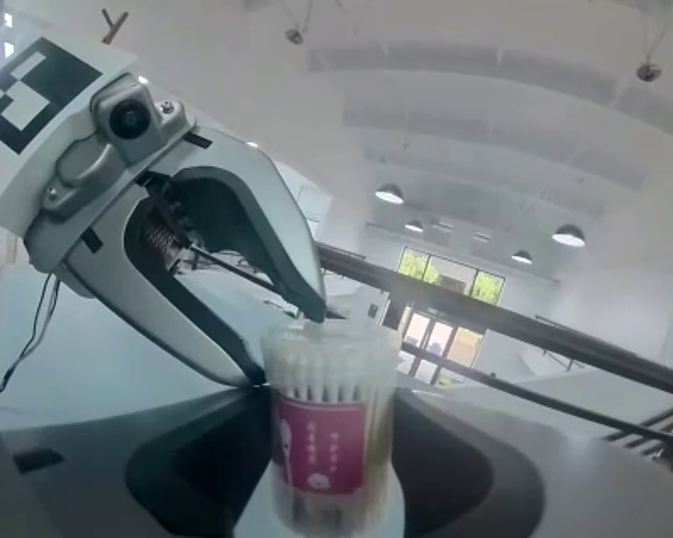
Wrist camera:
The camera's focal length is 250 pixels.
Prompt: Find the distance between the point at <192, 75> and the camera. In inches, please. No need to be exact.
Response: Around 95 in.

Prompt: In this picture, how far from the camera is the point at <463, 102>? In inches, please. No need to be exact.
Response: Around 124 in.

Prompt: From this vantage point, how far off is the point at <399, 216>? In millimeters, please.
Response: Around 6627 mm.

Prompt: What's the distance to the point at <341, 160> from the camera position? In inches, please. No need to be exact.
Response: Around 217 in.

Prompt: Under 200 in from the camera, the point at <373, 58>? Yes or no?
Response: Yes.

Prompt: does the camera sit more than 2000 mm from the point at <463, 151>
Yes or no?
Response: Yes.

